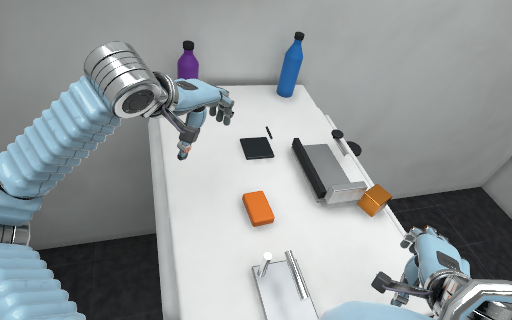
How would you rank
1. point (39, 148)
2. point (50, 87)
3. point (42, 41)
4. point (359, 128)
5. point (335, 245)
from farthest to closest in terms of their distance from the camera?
point (359, 128) > point (50, 87) > point (42, 41) > point (335, 245) > point (39, 148)

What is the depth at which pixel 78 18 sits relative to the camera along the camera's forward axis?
87.6cm

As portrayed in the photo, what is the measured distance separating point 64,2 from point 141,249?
1168 millimetres

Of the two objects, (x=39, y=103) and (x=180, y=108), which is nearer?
(x=180, y=108)

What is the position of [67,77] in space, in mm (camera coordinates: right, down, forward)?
(-575, -251, 984)

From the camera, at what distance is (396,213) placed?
2.074 m

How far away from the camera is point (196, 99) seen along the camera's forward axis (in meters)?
0.500

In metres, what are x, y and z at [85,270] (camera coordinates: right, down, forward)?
(-0.797, 0.517, 1.510)

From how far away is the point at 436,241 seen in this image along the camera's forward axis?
1.709 feet

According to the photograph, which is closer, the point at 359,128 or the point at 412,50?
the point at 412,50

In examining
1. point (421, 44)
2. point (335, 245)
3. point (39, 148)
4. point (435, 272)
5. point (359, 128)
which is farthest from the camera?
point (359, 128)

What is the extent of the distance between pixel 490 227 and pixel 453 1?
1.626 metres

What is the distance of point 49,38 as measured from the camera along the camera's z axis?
0.893 meters

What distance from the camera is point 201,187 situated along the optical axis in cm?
79.4

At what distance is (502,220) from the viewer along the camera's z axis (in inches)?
86.05

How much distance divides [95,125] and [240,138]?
22.81 inches

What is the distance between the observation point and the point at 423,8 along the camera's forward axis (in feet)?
3.768

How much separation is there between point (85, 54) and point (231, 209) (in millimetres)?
644

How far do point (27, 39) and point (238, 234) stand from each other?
0.782 metres

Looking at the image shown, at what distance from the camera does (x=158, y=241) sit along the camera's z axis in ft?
2.457

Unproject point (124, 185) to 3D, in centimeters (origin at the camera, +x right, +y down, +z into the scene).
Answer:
(-56.4, 10.9, 138.4)

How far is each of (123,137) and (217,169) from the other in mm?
542

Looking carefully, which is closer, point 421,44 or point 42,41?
point 42,41
